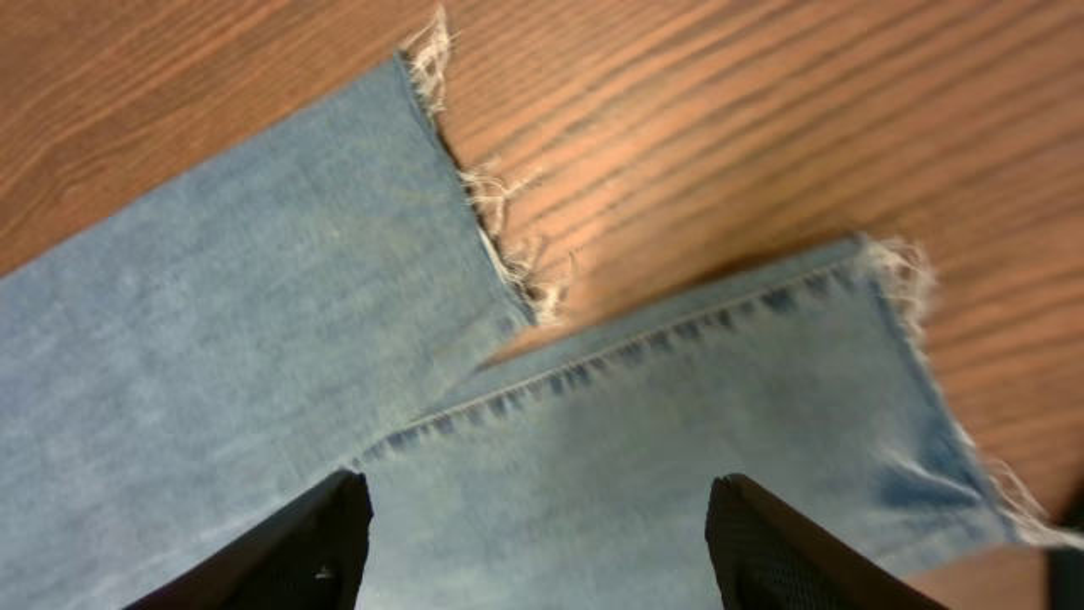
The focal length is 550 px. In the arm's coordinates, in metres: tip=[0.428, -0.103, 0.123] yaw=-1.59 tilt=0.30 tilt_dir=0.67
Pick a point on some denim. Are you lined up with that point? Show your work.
Denim: pixel (249, 336)
Where the gripper would land: (602, 328)
Gap right in the picture ≈ -0.166 m
Gap up in the picture ≈ -0.013 m
Picture right, in the arm's axes = (cos(yaw), sin(yaw)) = (cos(-1.59), sin(-1.59)) = (-0.019, -1.000)
Picture up, in the arm's axes = (-sin(yaw), cos(yaw)) = (1.000, -0.019)
Move = gap right × picture right + gap up × picture up = -0.166 × (-0.019, -1.000) + (-0.013) × (1.000, -0.019) = (-0.010, 0.166) m
Target = tip + move = (0.428, -0.103) + (-0.010, 0.166) = (0.418, 0.063) m
Distance to move = √((-0.010)² + 0.166²) = 0.166 m
Lined up (within 0.02 m)? 0.166 ≥ 0.02, so no
